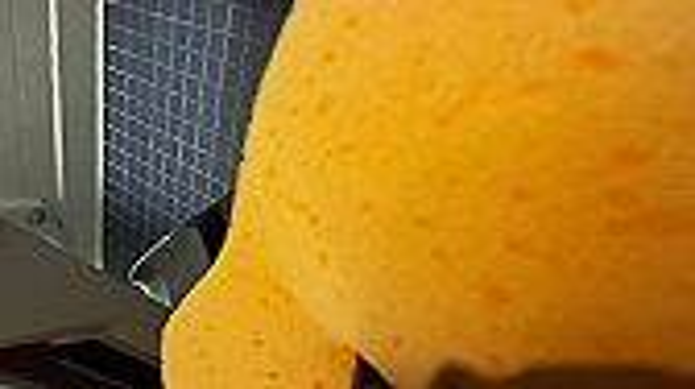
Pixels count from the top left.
the spot at pixel <31, 217> camera depth - 36 inches
sensor-to-spot at pixel <26, 333> distance - 8 inches
further back: the spot at pixel <26, 208> or the spot at pixel <97, 188> - the spot at pixel <97, 188>
line length the spot at pixel <26, 208> to the spot at pixel <31, 217> - 1 inch
depth at the spot at pixel <31, 130> - 34 inches
